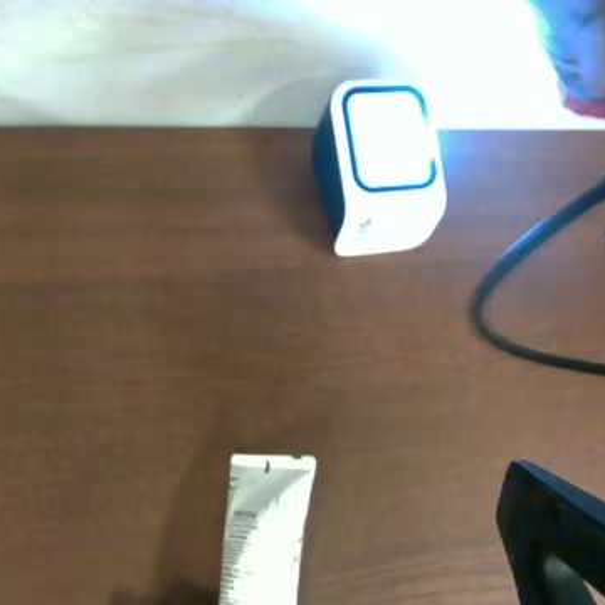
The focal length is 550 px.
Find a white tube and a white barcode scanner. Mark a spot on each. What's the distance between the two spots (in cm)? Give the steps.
White tube: at (254, 562), depth ≈ 33.2 cm
White barcode scanner: at (377, 162), depth ≈ 44.1 cm
Gap across the image ≈ 29.1 cm
Depth gap = 44.1 − 33.2 = 10.9 cm
Straight-line distance = √(gap across the image² + depth gap²) = √(29.1² + 10.9²) = 31.1 cm
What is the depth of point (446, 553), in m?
0.393
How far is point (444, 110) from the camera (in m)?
0.541
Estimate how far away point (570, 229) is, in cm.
54.2
